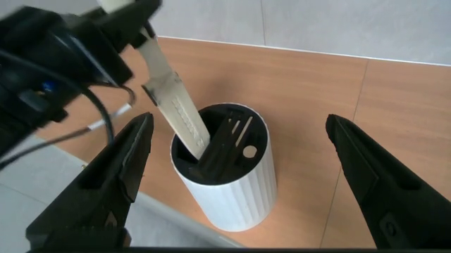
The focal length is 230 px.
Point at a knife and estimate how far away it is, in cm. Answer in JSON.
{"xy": [176, 109], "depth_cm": 29.7}
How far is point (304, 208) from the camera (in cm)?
44.7
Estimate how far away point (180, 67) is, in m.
0.86
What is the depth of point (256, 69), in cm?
76.2
